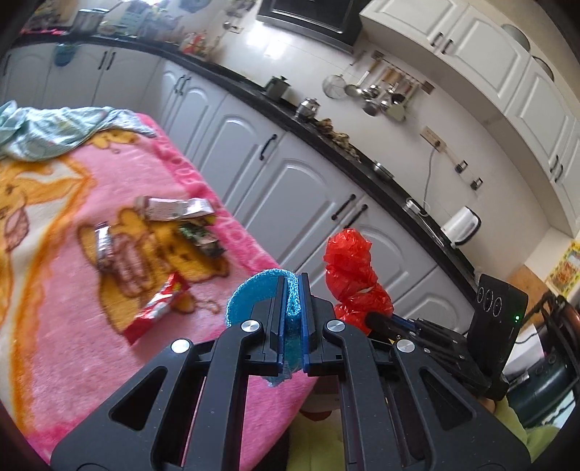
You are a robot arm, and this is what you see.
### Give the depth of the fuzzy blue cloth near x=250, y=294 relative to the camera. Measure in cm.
13.8

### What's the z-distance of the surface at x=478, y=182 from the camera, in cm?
93.7

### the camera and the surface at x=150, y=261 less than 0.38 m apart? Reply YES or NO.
YES

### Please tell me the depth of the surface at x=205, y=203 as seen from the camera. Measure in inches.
13.5

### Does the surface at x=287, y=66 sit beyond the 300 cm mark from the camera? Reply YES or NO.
NO

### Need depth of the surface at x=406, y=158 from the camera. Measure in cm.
113.8

